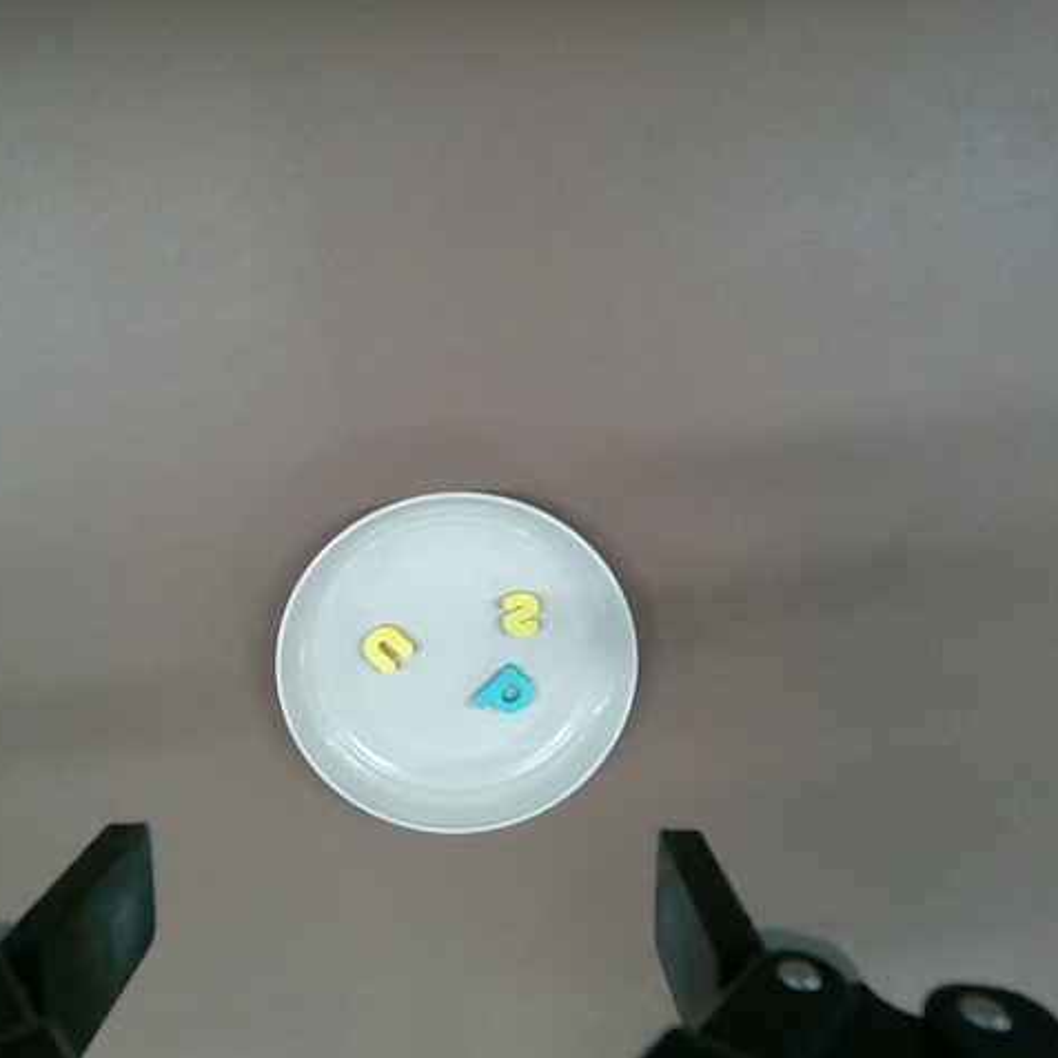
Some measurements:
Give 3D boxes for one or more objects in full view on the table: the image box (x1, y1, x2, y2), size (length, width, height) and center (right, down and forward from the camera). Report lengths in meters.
white plate: [275, 492, 639, 834]; [0.194, 0.193, 0.018]; [-0.040, 0.076, 0.484] m

